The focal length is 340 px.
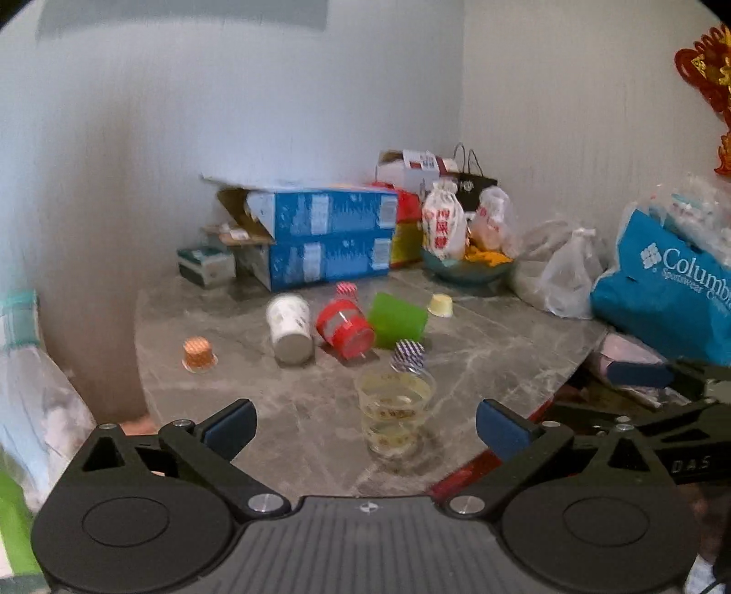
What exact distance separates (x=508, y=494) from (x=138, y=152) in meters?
0.882

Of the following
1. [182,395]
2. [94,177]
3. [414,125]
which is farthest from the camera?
[414,125]

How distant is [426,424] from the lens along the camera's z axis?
0.373m

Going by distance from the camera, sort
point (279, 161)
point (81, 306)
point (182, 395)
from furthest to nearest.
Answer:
point (279, 161) > point (81, 306) > point (182, 395)

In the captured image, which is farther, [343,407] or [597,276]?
[597,276]

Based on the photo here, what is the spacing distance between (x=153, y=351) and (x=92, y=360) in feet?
1.501

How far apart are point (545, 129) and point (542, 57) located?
290 millimetres

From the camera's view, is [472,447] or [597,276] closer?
[472,447]

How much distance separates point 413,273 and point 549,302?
0.351 metres

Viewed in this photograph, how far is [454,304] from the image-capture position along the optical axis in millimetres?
700

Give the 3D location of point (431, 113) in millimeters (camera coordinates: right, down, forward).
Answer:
(243, -765, 1059)

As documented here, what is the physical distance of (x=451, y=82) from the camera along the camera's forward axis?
104.7 cm

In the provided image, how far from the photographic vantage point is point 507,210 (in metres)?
0.720

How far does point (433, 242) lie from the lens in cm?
76.7

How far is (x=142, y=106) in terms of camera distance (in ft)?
1.778

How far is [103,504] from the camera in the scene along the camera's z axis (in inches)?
1.78

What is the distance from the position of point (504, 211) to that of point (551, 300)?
0.758 feet

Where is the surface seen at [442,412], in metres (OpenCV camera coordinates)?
(0.092, 0.107, 0.392)

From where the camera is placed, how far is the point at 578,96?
75.1 cm

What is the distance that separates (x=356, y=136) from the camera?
0.935 meters

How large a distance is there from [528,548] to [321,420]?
1.121 feet

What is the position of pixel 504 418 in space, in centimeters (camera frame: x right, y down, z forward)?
(5.0, 3.4, 11.2)

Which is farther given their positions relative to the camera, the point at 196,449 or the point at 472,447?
the point at 472,447
